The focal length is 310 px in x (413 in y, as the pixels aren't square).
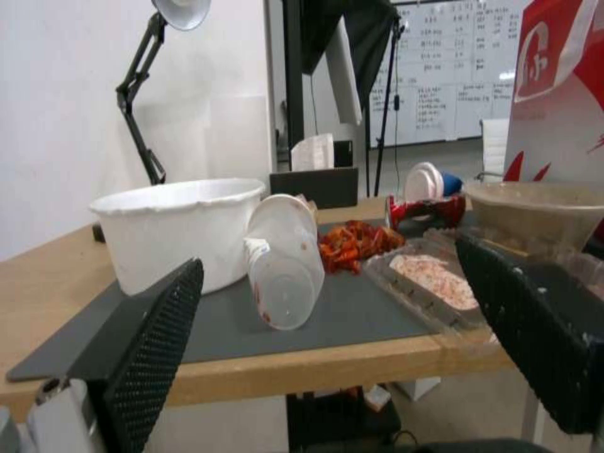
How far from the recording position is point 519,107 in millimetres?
553

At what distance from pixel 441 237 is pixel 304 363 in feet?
0.770

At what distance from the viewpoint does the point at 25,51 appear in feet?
2.525

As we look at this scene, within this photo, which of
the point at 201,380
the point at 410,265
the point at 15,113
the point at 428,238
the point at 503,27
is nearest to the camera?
the point at 201,380

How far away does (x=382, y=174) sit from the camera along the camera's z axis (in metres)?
2.966

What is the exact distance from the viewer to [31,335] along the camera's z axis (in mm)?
317

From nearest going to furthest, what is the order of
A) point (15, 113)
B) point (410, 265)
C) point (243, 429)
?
point (410, 265) < point (15, 113) < point (243, 429)

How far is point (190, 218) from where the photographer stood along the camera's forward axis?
1.095 ft

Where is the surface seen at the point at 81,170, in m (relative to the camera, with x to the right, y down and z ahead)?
(-0.603, -0.125, 0.828)

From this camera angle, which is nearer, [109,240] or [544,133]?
[109,240]

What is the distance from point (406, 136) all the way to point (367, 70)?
144.0 cm

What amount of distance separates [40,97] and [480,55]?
3009 mm

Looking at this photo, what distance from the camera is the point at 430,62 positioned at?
2.589 m

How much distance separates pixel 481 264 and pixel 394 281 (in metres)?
0.248

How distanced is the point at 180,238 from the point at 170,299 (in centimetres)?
26.4

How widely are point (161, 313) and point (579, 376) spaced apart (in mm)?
102

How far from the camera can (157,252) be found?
33.7 cm

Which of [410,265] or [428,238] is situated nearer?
[410,265]

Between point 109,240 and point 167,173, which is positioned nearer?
point 109,240

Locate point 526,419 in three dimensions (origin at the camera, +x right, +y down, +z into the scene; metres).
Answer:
(0.747, 0.470, 1.006)

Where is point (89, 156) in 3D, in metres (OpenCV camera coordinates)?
(-0.579, -0.153, 0.824)

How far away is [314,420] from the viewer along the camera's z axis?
1149 millimetres

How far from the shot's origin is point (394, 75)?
258.1cm
